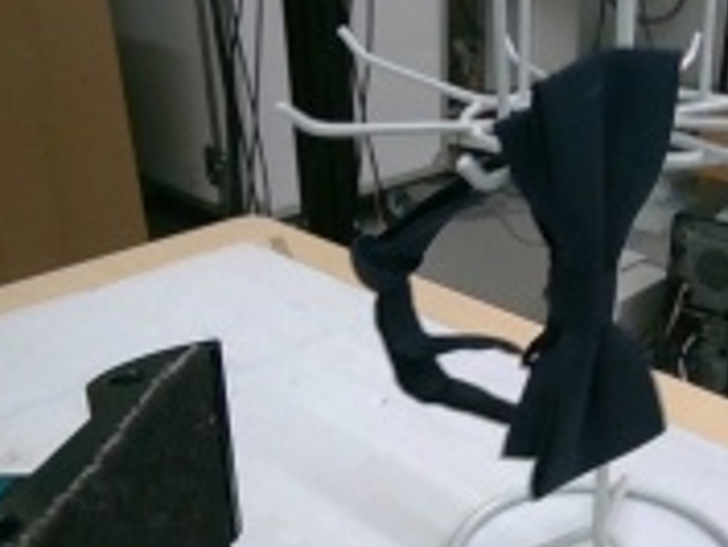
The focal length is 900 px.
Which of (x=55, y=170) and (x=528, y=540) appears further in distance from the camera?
(x=55, y=170)

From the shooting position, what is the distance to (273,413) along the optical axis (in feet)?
1.685

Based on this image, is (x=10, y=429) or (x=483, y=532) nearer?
(x=483, y=532)

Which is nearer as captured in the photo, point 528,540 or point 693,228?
point 528,540

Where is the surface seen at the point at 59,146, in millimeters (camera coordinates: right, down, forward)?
(-642, -268, 2073)

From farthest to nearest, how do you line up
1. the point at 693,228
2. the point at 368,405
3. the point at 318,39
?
the point at 693,228
the point at 318,39
the point at 368,405

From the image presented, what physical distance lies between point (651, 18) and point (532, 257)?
50.59 inches

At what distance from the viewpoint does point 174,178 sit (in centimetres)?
256.8

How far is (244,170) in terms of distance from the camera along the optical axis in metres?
1.497

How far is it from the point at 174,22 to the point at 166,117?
0.263 metres

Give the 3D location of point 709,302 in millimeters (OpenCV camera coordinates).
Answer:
(651, 52, 1616)

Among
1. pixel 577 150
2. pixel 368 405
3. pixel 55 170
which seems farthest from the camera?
pixel 55 170

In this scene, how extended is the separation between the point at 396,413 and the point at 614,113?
33.1 cm

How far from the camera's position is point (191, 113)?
241.9 centimetres

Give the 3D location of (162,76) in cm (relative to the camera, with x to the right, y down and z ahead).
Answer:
(-50.1, -49.8, 244.1)

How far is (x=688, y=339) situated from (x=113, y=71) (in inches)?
53.72

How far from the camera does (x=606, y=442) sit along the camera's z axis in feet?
0.809

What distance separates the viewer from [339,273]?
72.2 cm

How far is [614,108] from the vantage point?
0.641 feet

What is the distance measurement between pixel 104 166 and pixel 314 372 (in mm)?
1708

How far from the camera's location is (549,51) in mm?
3114

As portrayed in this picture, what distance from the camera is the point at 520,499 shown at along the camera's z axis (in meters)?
0.418
